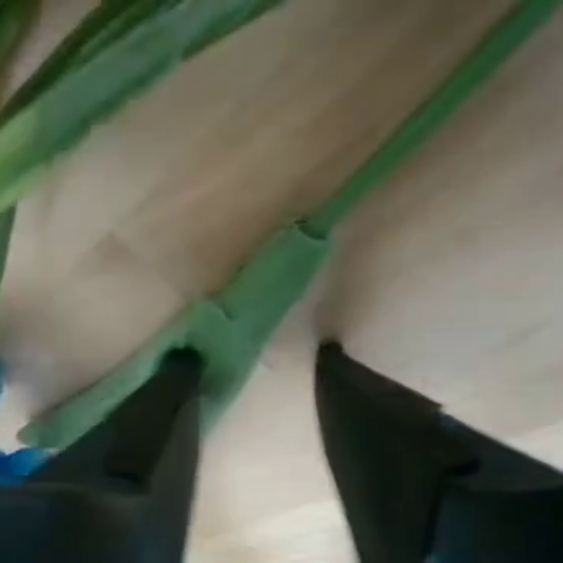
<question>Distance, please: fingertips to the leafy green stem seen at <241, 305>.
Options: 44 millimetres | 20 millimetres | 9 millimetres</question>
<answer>20 millimetres</answer>
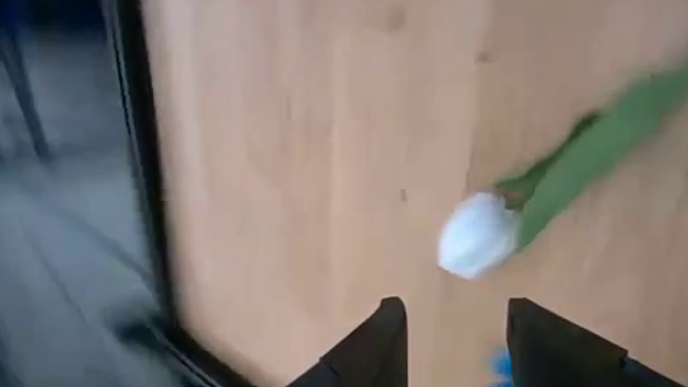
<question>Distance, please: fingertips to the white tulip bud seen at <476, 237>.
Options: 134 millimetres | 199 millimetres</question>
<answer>134 millimetres</answer>
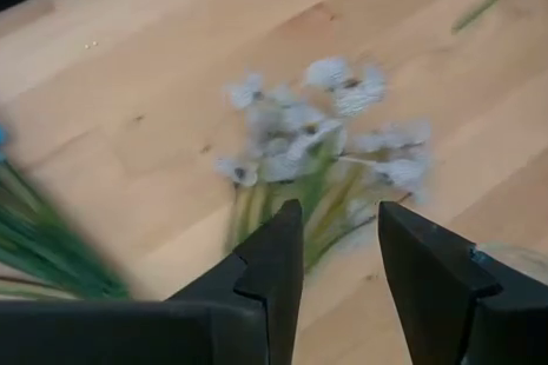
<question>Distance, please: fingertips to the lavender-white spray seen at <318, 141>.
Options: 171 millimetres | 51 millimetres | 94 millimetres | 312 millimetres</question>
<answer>171 millimetres</answer>
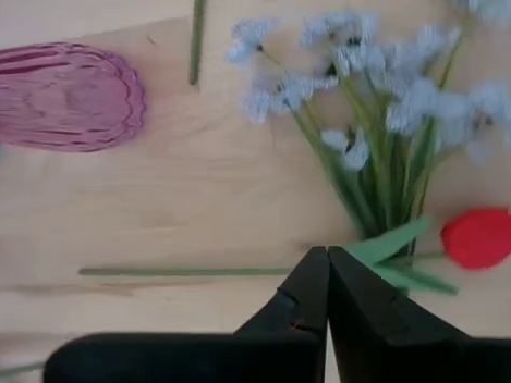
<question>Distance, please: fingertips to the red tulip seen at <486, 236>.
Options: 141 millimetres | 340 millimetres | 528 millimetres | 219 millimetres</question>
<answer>141 millimetres</answer>
